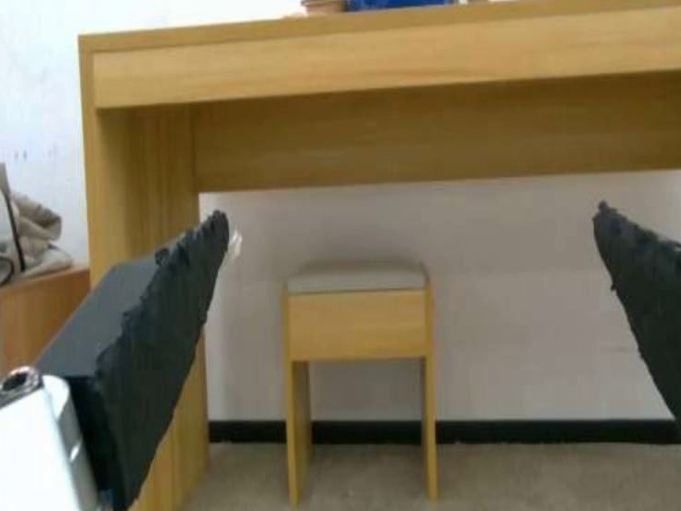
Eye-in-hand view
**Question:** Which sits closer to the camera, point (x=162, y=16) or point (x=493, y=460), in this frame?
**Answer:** point (x=493, y=460)

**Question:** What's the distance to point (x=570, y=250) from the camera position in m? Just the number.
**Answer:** 1.21

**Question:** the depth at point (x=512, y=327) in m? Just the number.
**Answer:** 1.25

